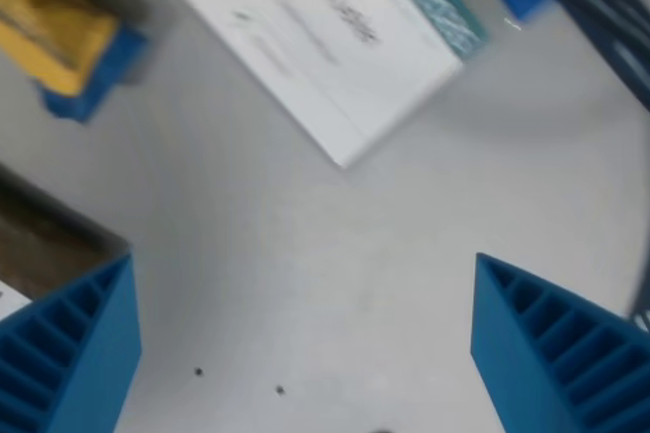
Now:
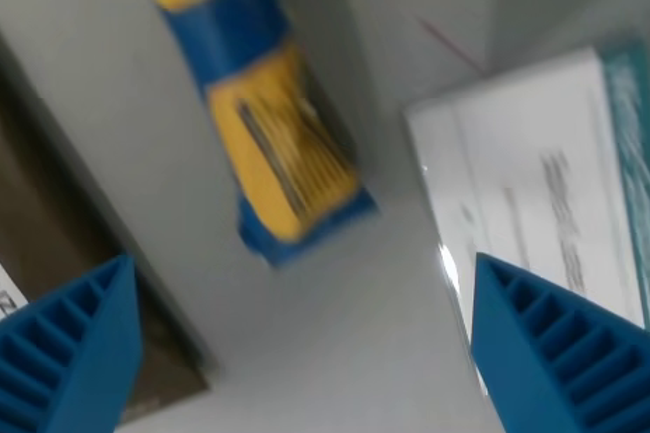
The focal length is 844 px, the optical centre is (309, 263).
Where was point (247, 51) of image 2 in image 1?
out of view
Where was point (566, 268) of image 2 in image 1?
[350, 24]
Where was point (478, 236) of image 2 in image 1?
[259, 28]
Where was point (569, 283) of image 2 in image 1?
[360, 39]
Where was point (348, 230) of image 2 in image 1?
[153, 74]
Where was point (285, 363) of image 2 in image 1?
[169, 213]
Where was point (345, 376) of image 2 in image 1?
[223, 204]
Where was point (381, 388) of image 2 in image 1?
[258, 202]
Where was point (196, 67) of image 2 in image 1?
out of view
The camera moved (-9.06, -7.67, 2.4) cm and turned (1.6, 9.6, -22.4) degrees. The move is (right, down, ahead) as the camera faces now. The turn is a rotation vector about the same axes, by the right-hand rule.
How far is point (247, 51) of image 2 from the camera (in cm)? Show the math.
Same point in image 1: out of view, so can't triangulate
Depth by eye: about 22.3 cm
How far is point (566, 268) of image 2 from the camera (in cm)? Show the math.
Same point in image 1: (350, 24)
Lens distortion: small
Corrected for the turn = (350, 24) rotated by (-1.6, -9.6, 22.4) degrees = (295, 55)
Parallax in x = 295 - 566 = -271 px
Pixels from centre = 295 - 309 = -14 px
Depth = (focal length * move right - pixels from centre * move ahead) / parallax = (844 * (-9.06) - (-14) * 2.4) / (-271) = (-7646.64 - (-33.6)) / (-271) = -7613.04 / (-271) = 28.1 cm
